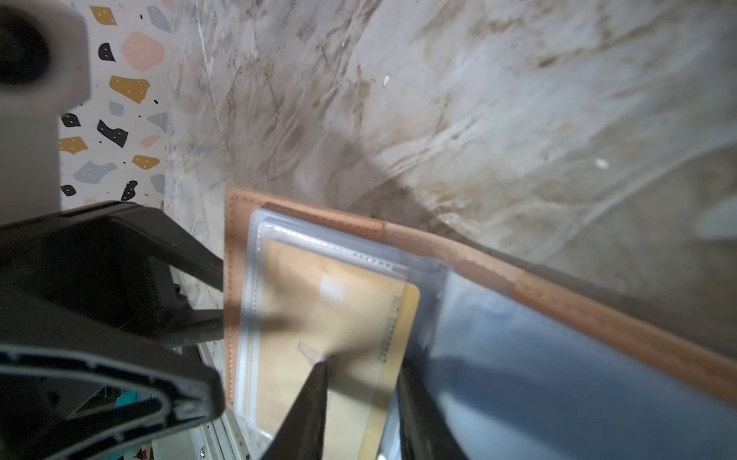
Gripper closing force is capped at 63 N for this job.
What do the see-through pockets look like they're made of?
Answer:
Clear plastic
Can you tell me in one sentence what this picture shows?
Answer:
A black gripper reaches over a brown-edged holder with clear pockets, one with a gold card at it, lying on a marble-patterned surface.
Please determine how far apart the gold card at 350,303 and the surface at 598,72 are. (Unit: centimeters) Just the number.
Answer:
8.6
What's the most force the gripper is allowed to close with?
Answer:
63 N
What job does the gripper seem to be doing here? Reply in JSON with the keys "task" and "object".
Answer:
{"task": "putting a card into or taking it out of a clear pocket", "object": "gold card"}
What's nearer the camera in this picture, the surface at 242,397 or the gold card at 350,303?
Answer:
gold card at 350,303
